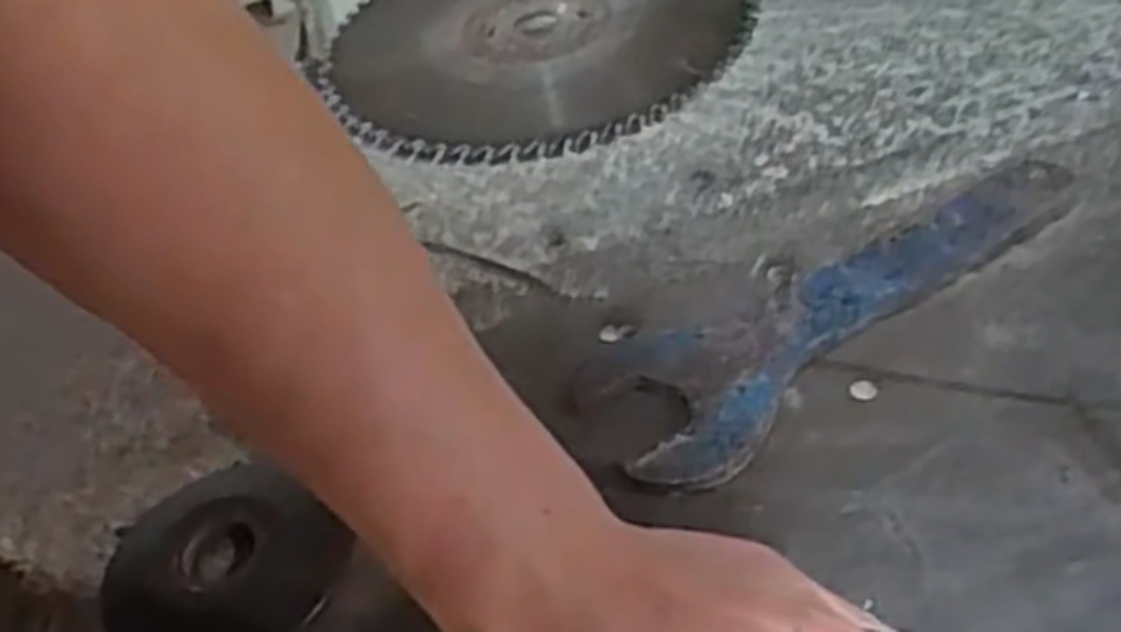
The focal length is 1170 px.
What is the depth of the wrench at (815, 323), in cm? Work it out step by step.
Edge pixels: (575, 410), (1069, 172)
Real size across the view ~ 25.6 cm
Size in pixels = sqrt((1069 - 575)**2 + (410 - 172)**2) = 548 px
Distance from the camera = focal length * real size / size in pixels = 1170 * 25.6 / 548 = 54.7 cm
